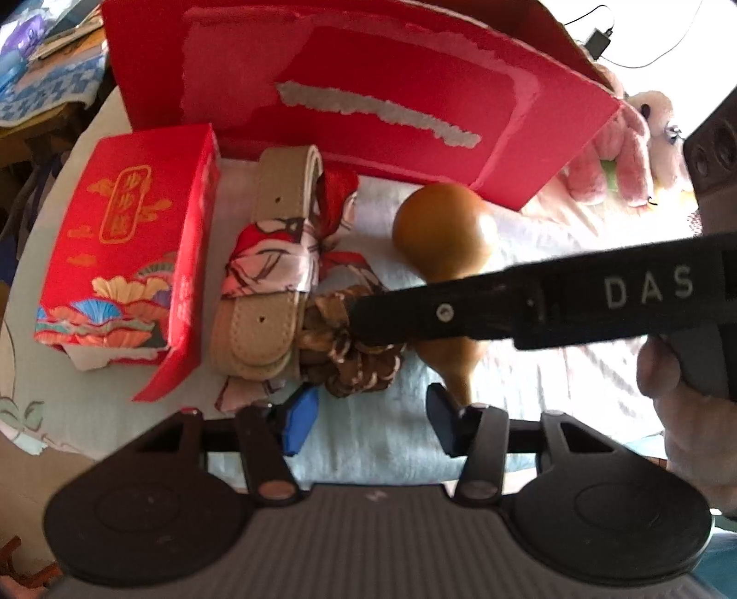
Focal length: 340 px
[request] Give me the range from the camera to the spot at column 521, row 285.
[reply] 7.9 cm
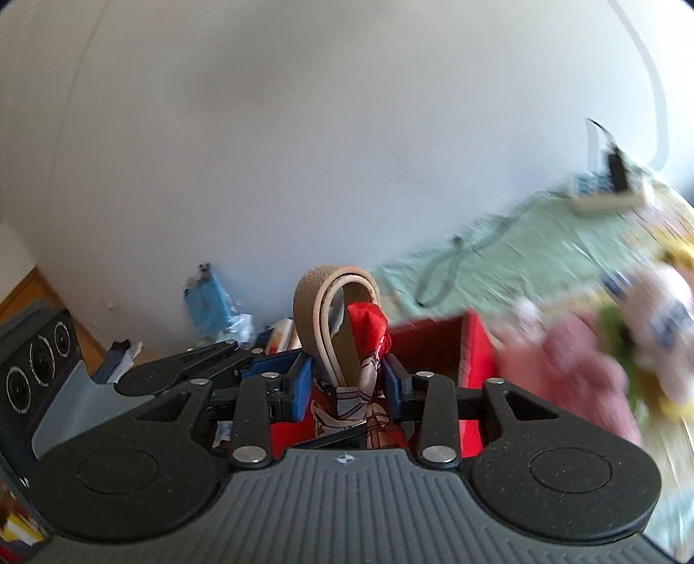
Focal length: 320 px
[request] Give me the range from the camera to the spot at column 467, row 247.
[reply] 64.1 cm
